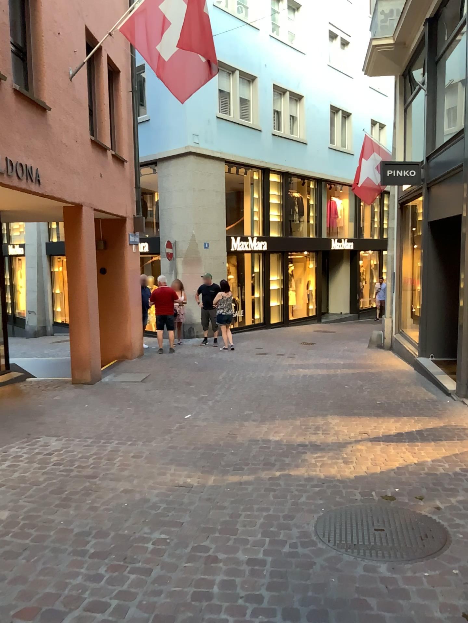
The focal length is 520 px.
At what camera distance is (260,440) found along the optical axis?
4.64 metres

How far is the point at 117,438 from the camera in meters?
4.66

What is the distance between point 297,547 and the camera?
105 inches

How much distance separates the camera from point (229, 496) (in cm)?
337

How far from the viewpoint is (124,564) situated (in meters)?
2.50

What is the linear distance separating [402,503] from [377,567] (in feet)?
2.67

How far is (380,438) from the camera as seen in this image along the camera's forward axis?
4.61 metres

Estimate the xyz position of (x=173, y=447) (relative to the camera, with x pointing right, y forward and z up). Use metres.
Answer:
(-0.51, 4.43, -1.22)

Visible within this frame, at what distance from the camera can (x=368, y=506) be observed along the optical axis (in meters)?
3.18

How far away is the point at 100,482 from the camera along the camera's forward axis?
3.58 meters

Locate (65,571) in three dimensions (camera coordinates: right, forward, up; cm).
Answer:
(-78, 243, -125)

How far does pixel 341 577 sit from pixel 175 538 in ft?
2.94

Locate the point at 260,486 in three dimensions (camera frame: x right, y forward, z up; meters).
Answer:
(0.19, 3.54, -1.24)

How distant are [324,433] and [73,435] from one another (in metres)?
2.29

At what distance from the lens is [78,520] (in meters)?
2.96
